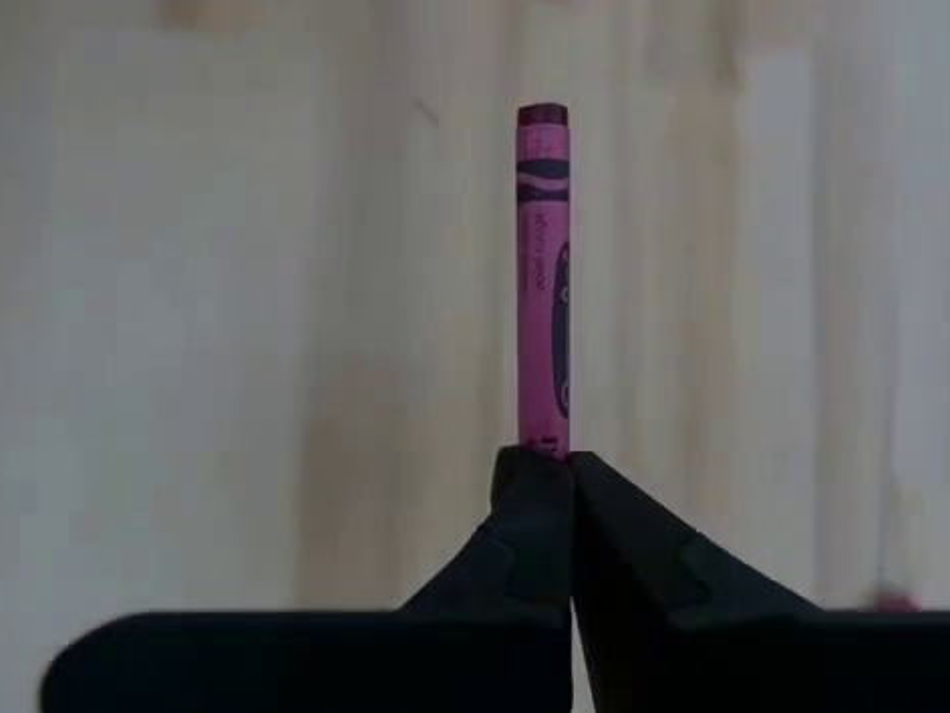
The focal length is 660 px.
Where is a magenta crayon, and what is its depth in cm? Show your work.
Location: (540, 262)
Opposite edges: (542, 103), (542, 448)
Apparent size = 448 - 103 = 345 px
Physical size ~ 5.4 cm
Distance from the camera = focal length * physical size / apparent size = 660 * 5.4 / 345 = 10.3 cm
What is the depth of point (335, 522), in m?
0.17
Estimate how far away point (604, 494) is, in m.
0.09
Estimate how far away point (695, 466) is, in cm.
18.2
